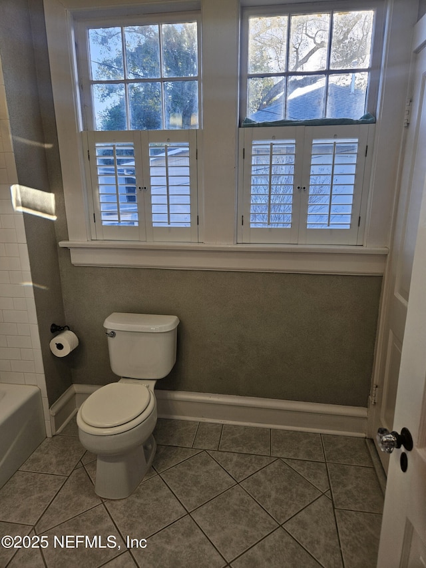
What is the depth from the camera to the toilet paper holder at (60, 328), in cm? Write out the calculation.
Edges: (50, 325), (69, 329)
True span across the line of sight ≈ 11.8 cm
Span in the image = sqrt((69 - 50)^2 + (329 - 325)^2) = 19 px
Focal length ≈ 350 px
Depth = focal length * true span / span in the image = 350 * 11.8 / 19 = 217.4 cm
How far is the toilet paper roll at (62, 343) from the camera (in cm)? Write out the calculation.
Edges: (51, 352), (76, 335)
True span across the line of sight ≈ 18.4 cm
Span in the image = sqrt((76 - 51)^2 + (352 - 335)^2) = 30 px
Depth = focal length * true span / span in the image = 350 * 18.4 / 30 = 214.7 cm
